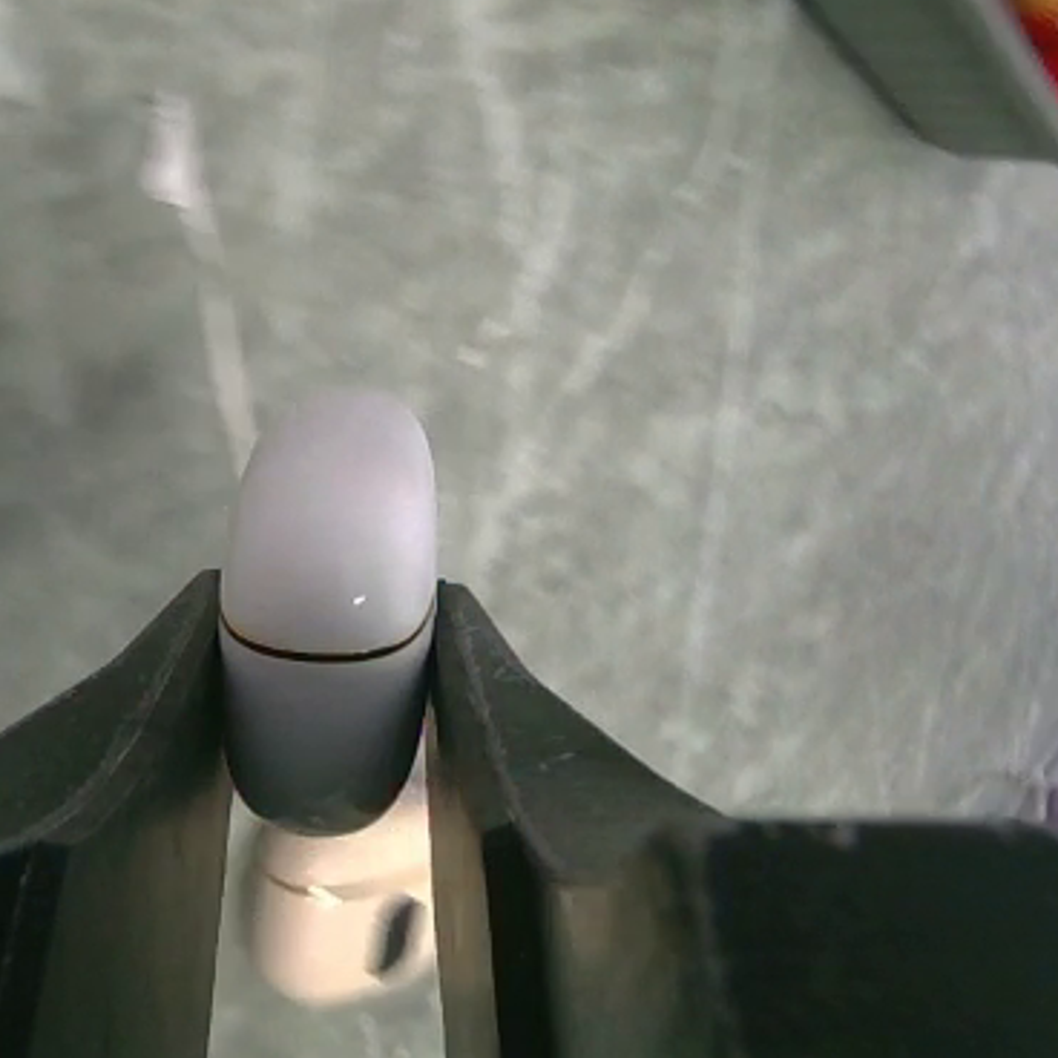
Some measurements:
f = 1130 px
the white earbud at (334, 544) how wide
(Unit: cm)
2.2

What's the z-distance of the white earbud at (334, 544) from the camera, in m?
0.113

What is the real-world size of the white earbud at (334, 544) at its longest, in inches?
2.0

